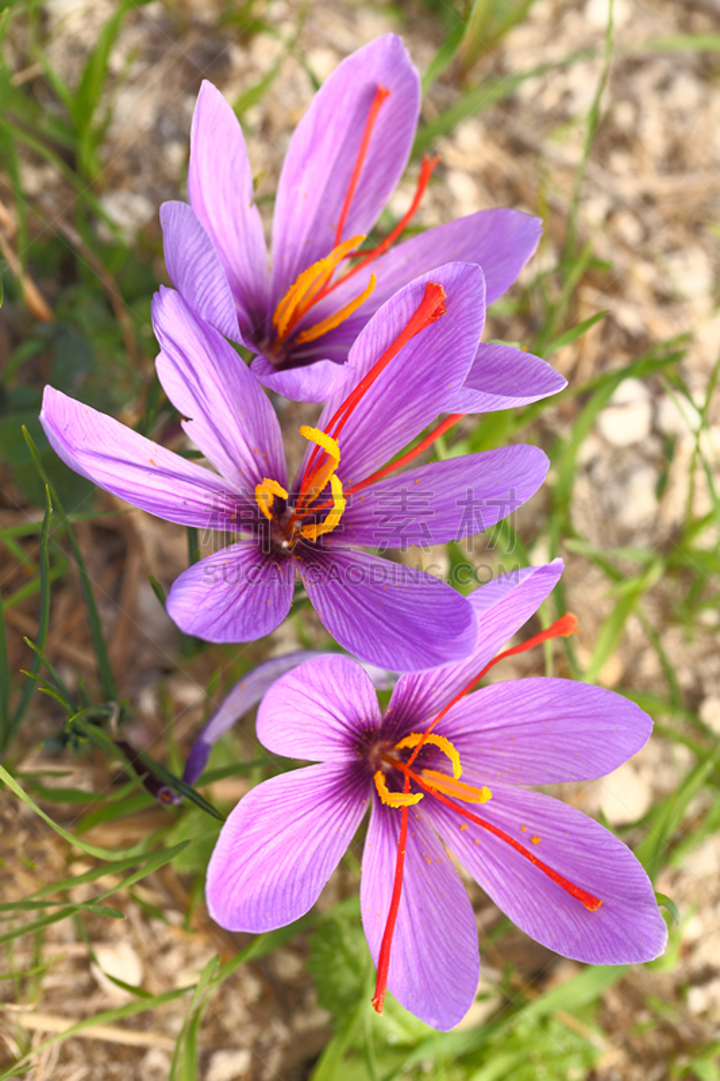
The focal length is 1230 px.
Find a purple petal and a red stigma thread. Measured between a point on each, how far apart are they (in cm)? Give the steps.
Purple petal: pixel (338, 158), depth ~ 17.1 cm
Red stigma thread: pixel (392, 911), depth ~ 14.9 cm
Offset in the image plane ~ 9.8 cm
Depth offset = 17.1 - 14.9 = 2.2 cm
Total distance = sqrt(offset in the image plane**2 + depth offset**2) = sqrt(9.8**2 + 2.2**2) = 10.0 cm
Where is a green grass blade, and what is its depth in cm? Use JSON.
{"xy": [83, 581], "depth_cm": 15.8}
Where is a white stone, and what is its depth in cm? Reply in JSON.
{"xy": [116, 968], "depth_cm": 18.5}
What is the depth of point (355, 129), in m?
0.170
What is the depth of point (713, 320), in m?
0.248
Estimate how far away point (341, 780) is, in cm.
15.6
